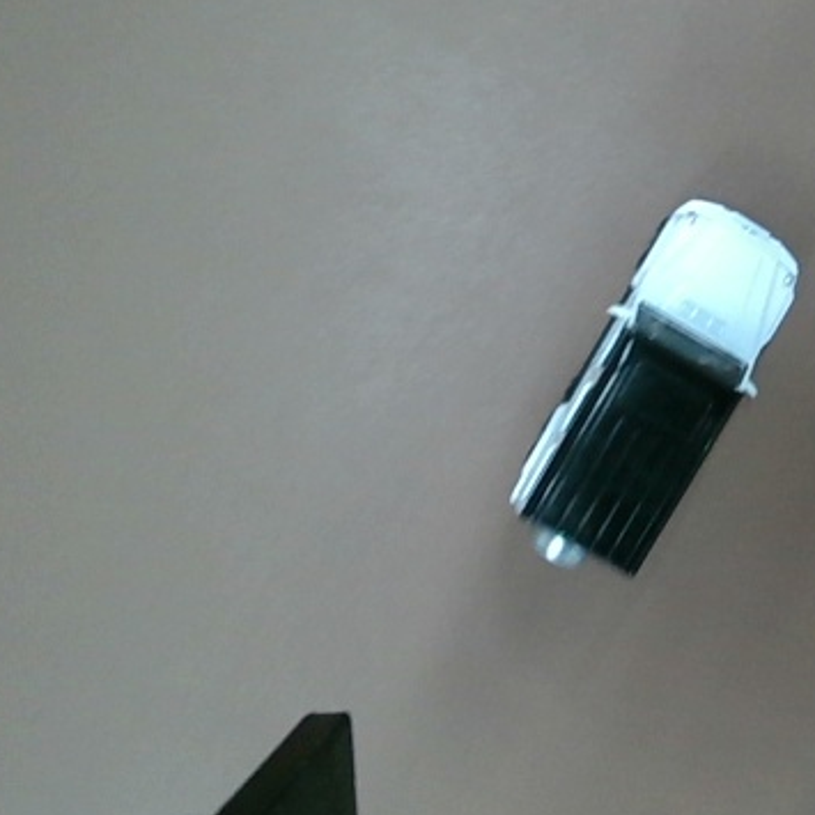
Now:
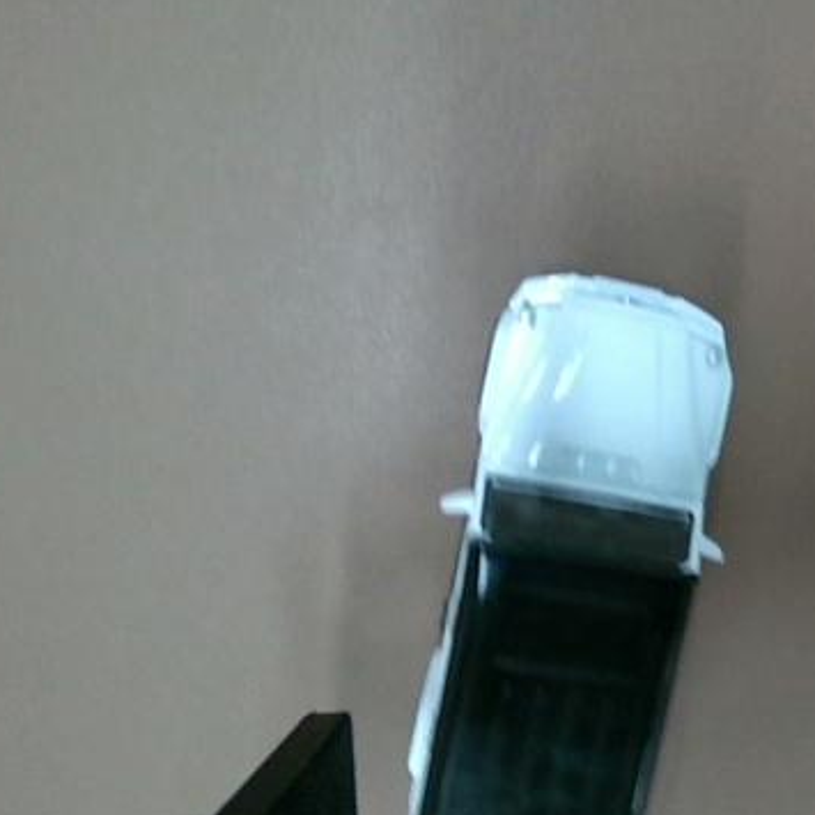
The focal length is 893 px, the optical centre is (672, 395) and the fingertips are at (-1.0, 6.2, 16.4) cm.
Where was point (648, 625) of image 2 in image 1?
[707, 411]
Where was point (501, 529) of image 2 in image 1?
[642, 330]
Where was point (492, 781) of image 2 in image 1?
[592, 466]
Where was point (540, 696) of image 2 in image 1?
[638, 430]
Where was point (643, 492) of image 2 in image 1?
[723, 343]
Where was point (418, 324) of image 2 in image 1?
[610, 205]
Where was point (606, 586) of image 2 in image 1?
[692, 375]
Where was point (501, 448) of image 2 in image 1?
[651, 289]
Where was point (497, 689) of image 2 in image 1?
[616, 417]
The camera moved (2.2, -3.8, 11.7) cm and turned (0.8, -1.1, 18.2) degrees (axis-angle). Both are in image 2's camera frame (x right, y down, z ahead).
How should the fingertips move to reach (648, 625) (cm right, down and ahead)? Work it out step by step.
Same point in image 1: (707, 411)
Lens distortion: small
Corrected for the turn = (707, 411) rotated by (-0.8, 1.1, -18.2) degrees = (729, 409)
Shift in y = 409 - 625 = -216 px
Pixels from centre = 409 - 395 = 14 px
Depth = (focal length · move down - pixels from centre · move ahead) / shift = (893 · (-3.8) - 14 · 11.7) / (-216) = (-3393.4 - 163.8) / (-216) = -3557.2 / (-216) = 16.5 cm
Right of the camera = (x - centre x) · depth / focal length = (648 - 672) · 16.5 / 893 = -0.4 cm
Down from the camera = (y - centre y) · depth / focal length = (625 - 395) · 16.5 / 893 = 4.2 cm
From the fingertips = (right, down, depth) - fingertips = (-0.4, 4.2, 16.5) - (-1.0, 6.2, 16.4) = (0.6, -2.0, 0.1) cm
Would closing now pinch that exact spot? no
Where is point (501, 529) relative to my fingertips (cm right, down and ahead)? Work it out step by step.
Same point in image 1: (642, 330)
Lens distortion: small
Corrected for the turn = (642, 330) rotated by (-0.8, 1.1, -18.2) degrees = (642, 352)
Shift in y = 352 - 529 = -177 px
Pixels from centre = 352 - 395 = -43 px
Depth = (focal length · move down - pixels from centre · move ahead) / shift = (893 · (-3.8) - (-43) · 11.7) / (-177) = (-3393.4 - (-503.1)) / (-177) = -2890.3 / (-177) = 16.3 cm
Right of the camera = (x - centre x) · depth / focal length = (501 - 672) · 16.3 / 893 = -3.1 cm
Down from the camera = (y - centre y) · depth / focal length = (529 - 395) · 16.3 / 893 = 2.4 cm
From the fingertips = (right, down, depth) - fingertips = (-3.1, 2.4, 16.3) - (-1.0, 6.2, 16.4) = (-2.1, -3.8, -0.1) cm
Would closing now pinch that exact spot? no
